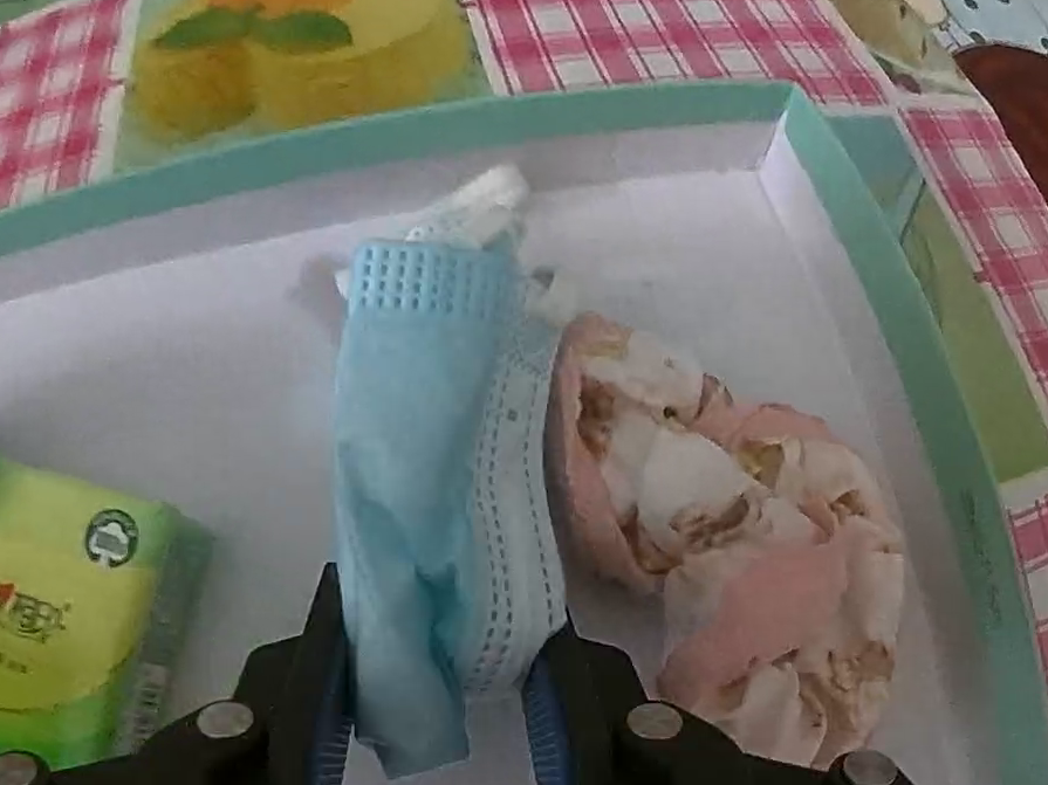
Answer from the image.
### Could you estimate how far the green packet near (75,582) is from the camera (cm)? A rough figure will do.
The depth is 12 cm.

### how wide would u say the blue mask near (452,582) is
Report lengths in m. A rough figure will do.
It's about 0.03 m across.

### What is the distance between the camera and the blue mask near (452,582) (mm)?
Looks like 100 mm.

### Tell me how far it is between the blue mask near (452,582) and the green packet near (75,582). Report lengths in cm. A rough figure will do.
~7 cm

